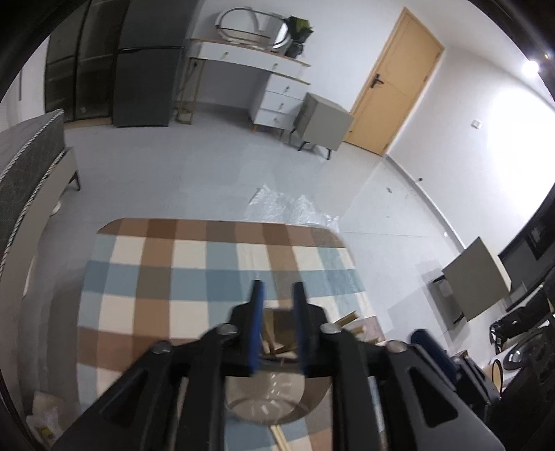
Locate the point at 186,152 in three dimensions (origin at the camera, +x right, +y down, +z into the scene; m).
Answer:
(-0.569, -0.530, 1.185)

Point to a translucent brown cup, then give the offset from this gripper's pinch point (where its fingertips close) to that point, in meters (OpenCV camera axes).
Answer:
[274, 399], offset (-0.002, 0.136, 0.046)

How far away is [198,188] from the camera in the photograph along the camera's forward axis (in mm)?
1013

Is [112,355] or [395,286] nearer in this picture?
[112,355]

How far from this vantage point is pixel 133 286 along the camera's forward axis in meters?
0.293

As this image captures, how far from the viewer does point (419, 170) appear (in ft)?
7.469

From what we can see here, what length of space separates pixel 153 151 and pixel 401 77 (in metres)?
2.791

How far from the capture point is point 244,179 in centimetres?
118.4

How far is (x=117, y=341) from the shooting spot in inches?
8.89

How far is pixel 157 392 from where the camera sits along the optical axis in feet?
0.143

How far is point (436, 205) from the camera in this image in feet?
6.840

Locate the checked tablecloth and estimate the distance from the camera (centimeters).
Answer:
[156, 264], 33.5 centimeters

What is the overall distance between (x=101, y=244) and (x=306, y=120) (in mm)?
1641

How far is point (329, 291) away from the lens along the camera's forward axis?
1.402 ft

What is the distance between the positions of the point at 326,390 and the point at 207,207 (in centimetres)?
90.9

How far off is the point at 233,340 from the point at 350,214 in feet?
4.407

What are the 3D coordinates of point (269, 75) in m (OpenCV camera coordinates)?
(-0.057, -1.234, 1.306)

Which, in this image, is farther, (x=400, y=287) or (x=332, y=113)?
(x=332, y=113)

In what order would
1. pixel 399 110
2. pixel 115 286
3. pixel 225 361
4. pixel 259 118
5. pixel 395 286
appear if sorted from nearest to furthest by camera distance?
pixel 225 361 < pixel 115 286 < pixel 395 286 < pixel 259 118 < pixel 399 110
